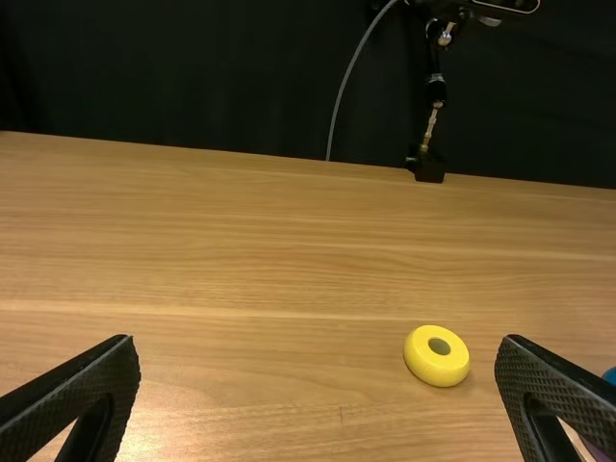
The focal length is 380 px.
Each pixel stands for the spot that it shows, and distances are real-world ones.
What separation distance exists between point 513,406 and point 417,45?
63.5cm

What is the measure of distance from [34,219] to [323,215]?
308mm

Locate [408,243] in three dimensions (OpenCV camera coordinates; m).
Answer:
(0.113, 0.016, 0.438)

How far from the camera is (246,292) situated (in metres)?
0.330

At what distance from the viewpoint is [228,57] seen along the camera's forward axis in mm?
579

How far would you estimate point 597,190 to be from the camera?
0.687 metres

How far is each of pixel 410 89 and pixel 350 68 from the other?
10.9 centimetres

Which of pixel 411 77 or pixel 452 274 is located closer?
pixel 452 274

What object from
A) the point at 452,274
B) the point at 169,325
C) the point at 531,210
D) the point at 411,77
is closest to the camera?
the point at 169,325

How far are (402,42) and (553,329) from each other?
47.0 cm

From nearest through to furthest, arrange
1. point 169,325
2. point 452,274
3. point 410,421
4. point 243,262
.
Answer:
point 410,421 < point 169,325 < point 243,262 < point 452,274

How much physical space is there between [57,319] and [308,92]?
0.484 metres

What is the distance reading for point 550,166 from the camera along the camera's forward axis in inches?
29.35

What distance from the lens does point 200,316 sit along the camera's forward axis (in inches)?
11.82

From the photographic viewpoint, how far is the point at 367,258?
0.399m

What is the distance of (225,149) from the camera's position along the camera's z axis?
65.3 centimetres

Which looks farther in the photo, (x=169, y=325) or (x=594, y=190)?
(x=594, y=190)

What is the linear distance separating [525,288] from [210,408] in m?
0.332

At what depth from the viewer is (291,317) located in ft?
1.026

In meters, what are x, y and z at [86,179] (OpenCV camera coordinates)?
(-0.275, -0.061, 0.457)

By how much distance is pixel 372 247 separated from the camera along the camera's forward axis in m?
0.419

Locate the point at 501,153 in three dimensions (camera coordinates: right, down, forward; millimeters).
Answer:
(367, -146, 720)

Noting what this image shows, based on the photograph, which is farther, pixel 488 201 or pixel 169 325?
pixel 488 201
